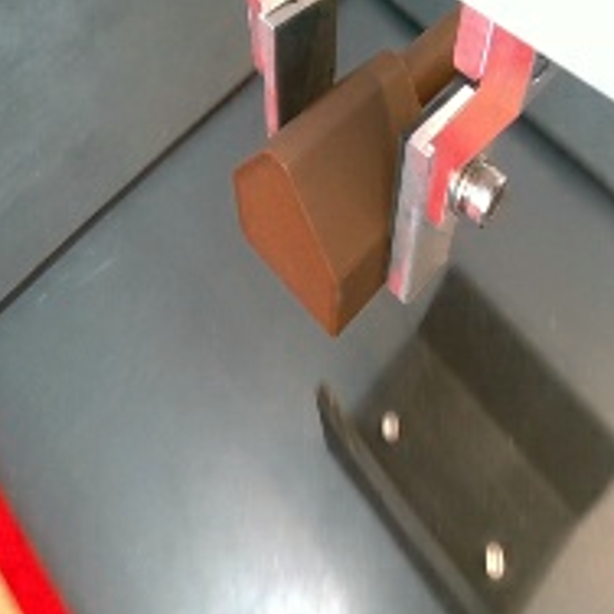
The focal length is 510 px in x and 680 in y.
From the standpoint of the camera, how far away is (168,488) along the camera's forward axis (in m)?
0.307

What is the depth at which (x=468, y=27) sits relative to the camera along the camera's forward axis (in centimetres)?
10.3

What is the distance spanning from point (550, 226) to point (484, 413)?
11.4 cm

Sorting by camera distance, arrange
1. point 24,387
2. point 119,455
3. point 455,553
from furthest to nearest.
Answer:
1. point 24,387
2. point 119,455
3. point 455,553

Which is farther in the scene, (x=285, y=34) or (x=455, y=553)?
(x=455, y=553)

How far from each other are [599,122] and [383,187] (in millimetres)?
274

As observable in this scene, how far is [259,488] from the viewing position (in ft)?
0.988

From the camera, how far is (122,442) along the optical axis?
1.050ft

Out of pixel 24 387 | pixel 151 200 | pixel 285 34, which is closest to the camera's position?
pixel 285 34

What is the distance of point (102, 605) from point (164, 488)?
2.26 inches

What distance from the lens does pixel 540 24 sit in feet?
0.233

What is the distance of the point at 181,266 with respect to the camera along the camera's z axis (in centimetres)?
35.9

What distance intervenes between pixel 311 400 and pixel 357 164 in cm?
20.1

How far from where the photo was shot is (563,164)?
13.90 inches

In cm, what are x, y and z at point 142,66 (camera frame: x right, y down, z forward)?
(-11.8, -12.9, 36.9)

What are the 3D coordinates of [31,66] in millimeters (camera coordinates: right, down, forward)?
(-183, -120, 342)

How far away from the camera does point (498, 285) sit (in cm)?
32.8

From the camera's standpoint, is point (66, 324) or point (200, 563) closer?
point (200, 563)

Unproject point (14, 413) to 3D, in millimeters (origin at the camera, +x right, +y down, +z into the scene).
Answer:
(-190, 52, 335)

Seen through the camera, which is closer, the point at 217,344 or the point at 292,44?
the point at 292,44

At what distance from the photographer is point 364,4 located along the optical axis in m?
0.426

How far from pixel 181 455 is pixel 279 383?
0.222 ft

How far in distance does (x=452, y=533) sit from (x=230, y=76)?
292mm
